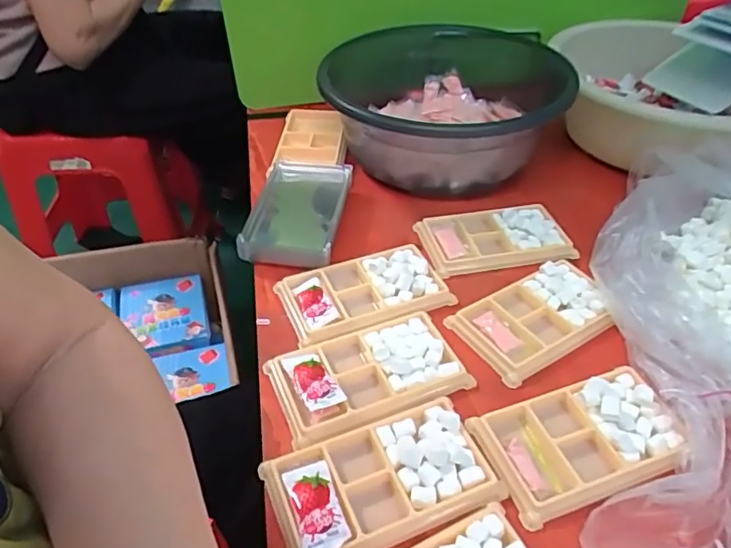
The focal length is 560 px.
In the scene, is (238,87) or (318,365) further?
(238,87)

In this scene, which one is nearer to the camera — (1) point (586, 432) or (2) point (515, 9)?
(1) point (586, 432)

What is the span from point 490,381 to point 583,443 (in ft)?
0.24

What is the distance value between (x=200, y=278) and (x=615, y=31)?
2.528ft

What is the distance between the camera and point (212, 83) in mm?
1192

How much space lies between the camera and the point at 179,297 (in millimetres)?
1046

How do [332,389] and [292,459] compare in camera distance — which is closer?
[292,459]

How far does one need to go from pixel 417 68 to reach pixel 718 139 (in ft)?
1.14

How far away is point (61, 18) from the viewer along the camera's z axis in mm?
862

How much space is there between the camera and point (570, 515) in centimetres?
34.1

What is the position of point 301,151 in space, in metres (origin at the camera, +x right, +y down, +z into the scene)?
(-0.069, -0.132, 0.606)

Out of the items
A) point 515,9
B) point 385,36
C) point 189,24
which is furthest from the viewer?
point 189,24

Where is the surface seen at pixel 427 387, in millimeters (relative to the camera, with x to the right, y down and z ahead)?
(44, 81, 401)

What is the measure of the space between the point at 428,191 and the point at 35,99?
0.84 m

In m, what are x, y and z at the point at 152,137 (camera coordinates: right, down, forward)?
(-0.479, -0.308, 1.268)

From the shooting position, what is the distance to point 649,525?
317 millimetres

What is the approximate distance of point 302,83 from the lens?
642mm

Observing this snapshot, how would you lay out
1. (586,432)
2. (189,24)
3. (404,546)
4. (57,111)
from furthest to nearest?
(189,24) > (57,111) > (586,432) > (404,546)

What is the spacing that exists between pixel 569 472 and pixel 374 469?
0.12 meters

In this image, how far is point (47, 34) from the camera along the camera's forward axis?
885 millimetres

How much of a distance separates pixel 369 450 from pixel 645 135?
41.5 centimetres

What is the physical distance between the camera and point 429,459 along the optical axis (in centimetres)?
35.4

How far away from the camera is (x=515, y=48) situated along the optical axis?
2.184ft
